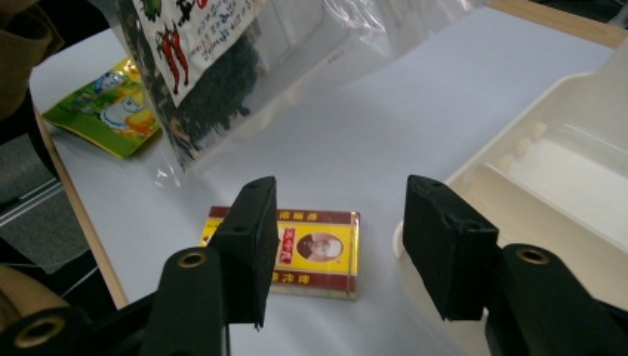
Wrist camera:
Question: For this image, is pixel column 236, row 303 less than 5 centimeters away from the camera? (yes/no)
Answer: No.

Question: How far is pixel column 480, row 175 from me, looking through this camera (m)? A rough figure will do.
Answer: 0.21 meters.

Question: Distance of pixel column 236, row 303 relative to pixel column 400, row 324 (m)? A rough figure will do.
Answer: 0.17 meters.

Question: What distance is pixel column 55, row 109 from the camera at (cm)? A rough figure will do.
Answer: 37 centimeters.

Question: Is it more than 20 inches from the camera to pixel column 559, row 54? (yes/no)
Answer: No.

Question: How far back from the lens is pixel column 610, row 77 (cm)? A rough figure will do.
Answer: 24 centimeters.

